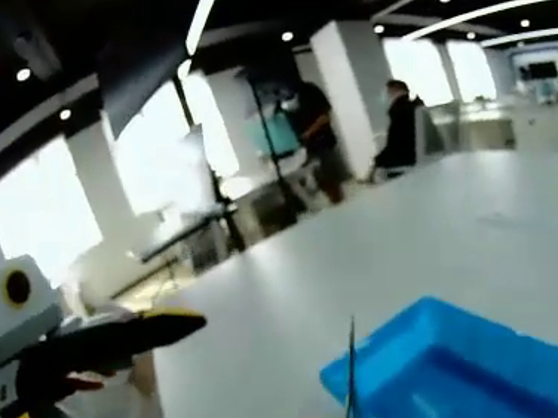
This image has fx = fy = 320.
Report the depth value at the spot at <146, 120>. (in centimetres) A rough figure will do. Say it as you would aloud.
three hundred seventy-six centimetres
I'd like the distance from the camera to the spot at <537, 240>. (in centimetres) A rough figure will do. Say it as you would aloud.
thirty-four centimetres
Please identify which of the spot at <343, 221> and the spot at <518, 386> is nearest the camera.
the spot at <518, 386>
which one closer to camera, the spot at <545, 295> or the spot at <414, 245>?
the spot at <545, 295>
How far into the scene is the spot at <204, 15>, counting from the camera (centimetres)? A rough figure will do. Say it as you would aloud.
two hundred forty-nine centimetres
